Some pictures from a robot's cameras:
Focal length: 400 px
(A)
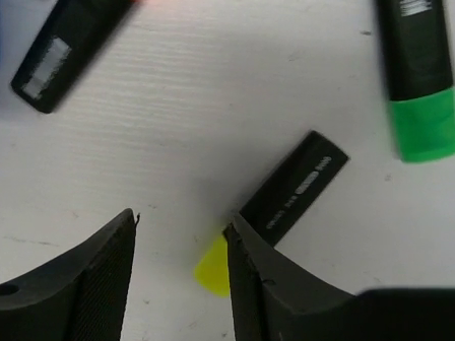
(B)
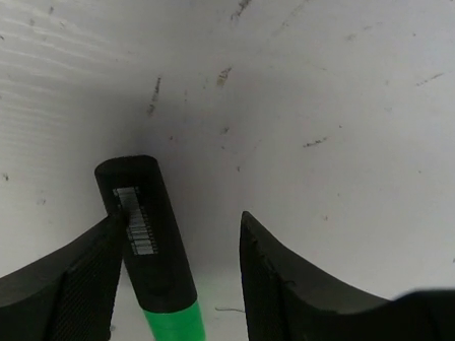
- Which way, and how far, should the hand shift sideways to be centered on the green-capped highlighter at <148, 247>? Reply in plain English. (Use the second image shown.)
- For the fingers to line up with the green-capped highlighter at <148, 247>, the hand should shift 13 mm left.
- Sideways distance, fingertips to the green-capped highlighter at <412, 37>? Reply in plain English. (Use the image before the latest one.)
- The arm's lateral step to align the jaws with the green-capped highlighter at <412, 37> is 95 mm right.
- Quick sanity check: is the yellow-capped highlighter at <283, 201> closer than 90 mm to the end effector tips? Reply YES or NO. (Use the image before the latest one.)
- YES
